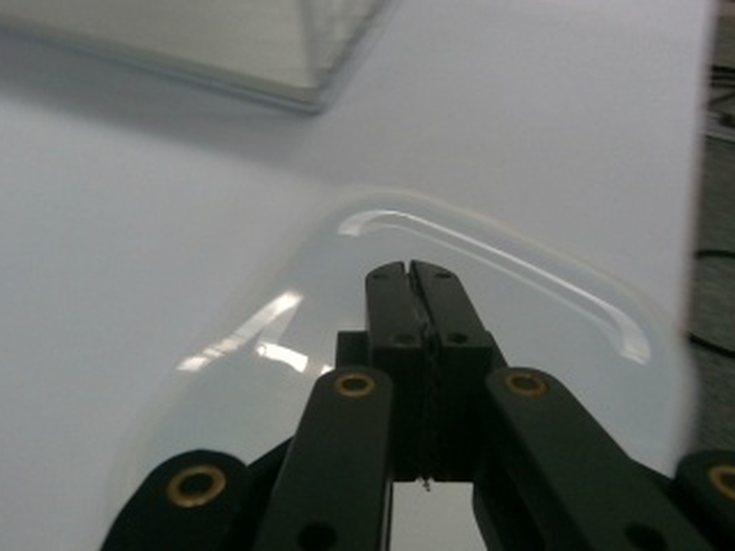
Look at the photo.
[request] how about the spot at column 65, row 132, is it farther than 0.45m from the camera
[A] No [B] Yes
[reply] A
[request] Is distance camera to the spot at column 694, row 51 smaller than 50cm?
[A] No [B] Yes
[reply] B
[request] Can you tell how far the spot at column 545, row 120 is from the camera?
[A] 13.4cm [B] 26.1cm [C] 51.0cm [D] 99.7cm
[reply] B
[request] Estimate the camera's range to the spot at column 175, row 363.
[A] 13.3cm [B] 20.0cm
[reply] B
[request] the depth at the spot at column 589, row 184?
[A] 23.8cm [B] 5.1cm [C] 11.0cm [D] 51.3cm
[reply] A
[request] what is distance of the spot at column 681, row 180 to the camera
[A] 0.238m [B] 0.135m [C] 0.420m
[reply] A
